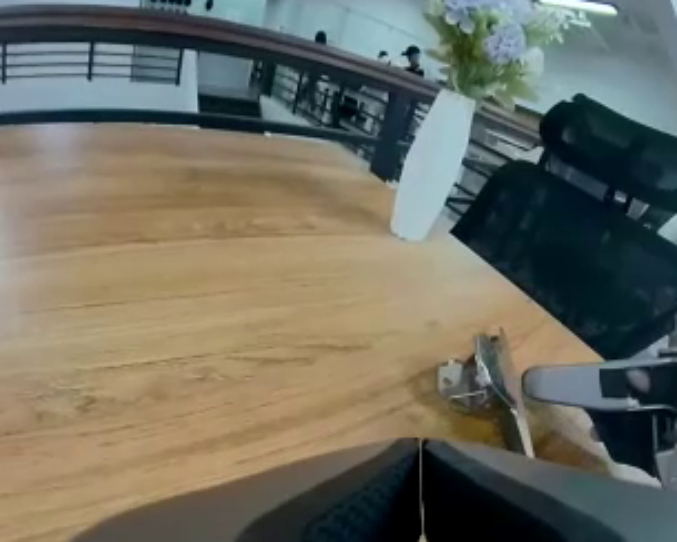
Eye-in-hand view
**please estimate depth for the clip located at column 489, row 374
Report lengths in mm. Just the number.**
221

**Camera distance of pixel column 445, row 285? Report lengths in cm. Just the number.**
40.1

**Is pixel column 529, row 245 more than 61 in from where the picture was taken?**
Nope

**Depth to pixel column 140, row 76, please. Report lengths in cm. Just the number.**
478.8

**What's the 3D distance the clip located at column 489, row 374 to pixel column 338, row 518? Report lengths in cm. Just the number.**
19.0

